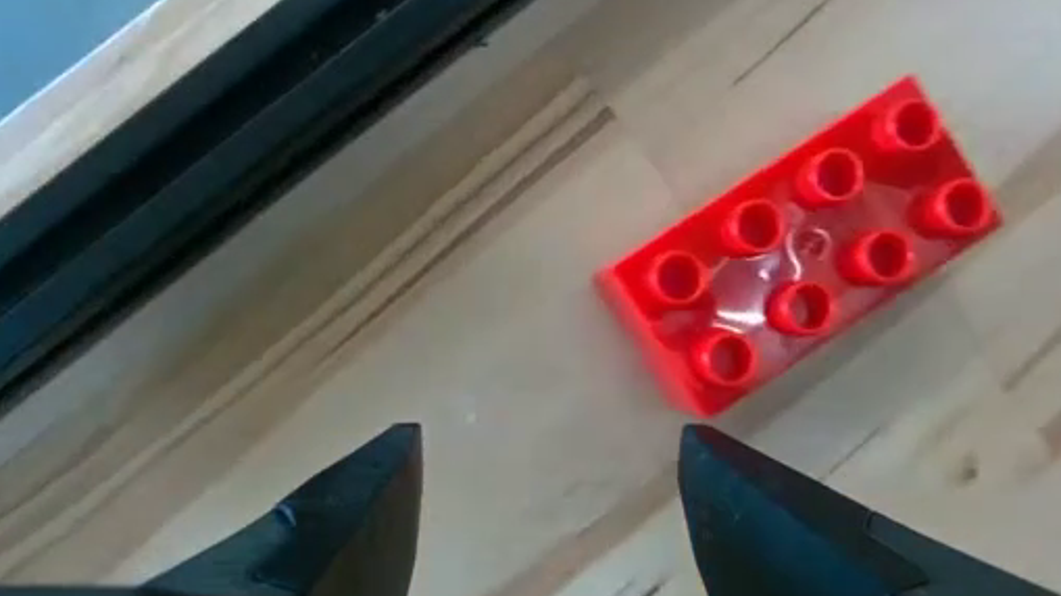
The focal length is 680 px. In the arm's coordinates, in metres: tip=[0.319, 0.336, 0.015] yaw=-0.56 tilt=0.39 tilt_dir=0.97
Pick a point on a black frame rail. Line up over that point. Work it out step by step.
Black frame rail: pixel (211, 151)
Where the gripper would land: (551, 446)
Error right in the image ≈ -0.059 m
Error up in the image ≈ 0.051 m
Image right, in the arm's axes = (cos(yaw), sin(yaw)) = (cos(-0.56), sin(-0.56)) = (0.847, -0.531)
Image up, in the arm's axes = (-sin(yaw), cos(yaw)) = (0.531, 0.847)
Move = error right × image right + error up × image up = -0.059 × (0.847, -0.531) + 0.051 × (0.531, 0.847) = (-0.023, 0.075) m
Target = tip + move = (0.319, 0.336) + (-0.023, 0.075) = (0.296, 0.411) m
Distance to move = √((-0.023)² + 0.075²) = 0.078 m
Lined up already (within 0.02 m)? 0.078 ≥ 0.02, so no
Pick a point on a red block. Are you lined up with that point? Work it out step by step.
Red block: pixel (772, 269)
Where the gripper would land: (551, 446)
Error right in the image ≈ 0.036 m
Error up in the image ≈ 0.031 m
Image right, in the arm's axes = (cos(yaw), sin(yaw)) = (cos(-0.56), sin(-0.56)) = (0.847, -0.531)
Image up, in the arm's axes = (-sin(yaw), cos(yaw)) = (0.531, 0.847)
Move = error right × image right + error up × image up = 0.036 × (0.847, -0.531) + 0.031 × (0.531, 0.847) = (0.047, 0.007) m
Target = tip + move = (0.319, 0.336) + (0.047, 0.007) = (0.366, 0.343) m
Distance to move = √(0.047² + 0.007²) = 0.048 m
Lined up (within 0.02 m)? 0.048 ≥ 0.02, so no
